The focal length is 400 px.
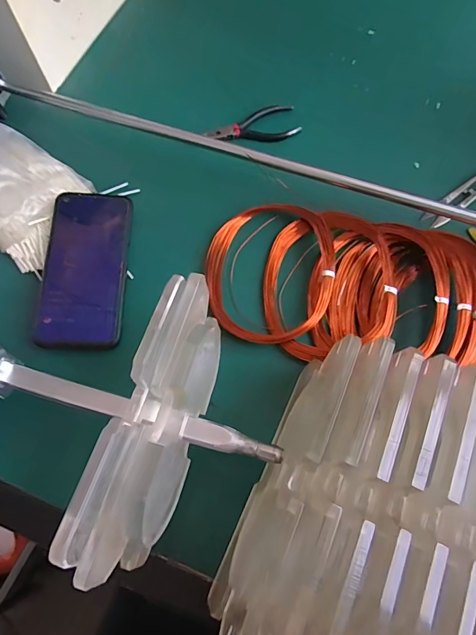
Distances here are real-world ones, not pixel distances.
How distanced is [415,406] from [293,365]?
0.126 metres

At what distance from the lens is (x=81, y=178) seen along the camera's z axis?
0.442m

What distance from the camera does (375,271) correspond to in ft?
1.285

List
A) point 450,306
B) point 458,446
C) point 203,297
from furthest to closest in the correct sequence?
point 450,306 > point 203,297 > point 458,446

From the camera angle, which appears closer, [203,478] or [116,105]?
[203,478]

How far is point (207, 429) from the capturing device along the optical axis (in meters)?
0.282

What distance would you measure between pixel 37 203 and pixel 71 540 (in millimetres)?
333

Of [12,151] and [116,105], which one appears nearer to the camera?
[12,151]

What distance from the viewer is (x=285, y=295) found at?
1.288ft

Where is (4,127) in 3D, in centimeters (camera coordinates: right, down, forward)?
(-25.2, -20.5, 43.3)

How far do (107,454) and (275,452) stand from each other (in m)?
0.109

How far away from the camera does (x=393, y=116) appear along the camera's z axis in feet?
1.576

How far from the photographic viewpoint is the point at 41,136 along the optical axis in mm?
475

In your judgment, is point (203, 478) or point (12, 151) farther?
point (12, 151)

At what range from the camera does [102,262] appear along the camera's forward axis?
39.1 cm

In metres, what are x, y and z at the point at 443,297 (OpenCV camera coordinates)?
(0.181, -0.018, 0.354)

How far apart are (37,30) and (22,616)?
1086mm

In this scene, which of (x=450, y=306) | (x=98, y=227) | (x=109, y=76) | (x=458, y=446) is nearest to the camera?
(x=458, y=446)

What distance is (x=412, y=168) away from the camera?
0.451m

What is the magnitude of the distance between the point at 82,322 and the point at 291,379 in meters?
0.198

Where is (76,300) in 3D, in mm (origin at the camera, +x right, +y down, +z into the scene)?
(-150, -16, 373)

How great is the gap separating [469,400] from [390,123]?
36.7cm

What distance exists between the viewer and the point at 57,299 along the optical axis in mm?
373
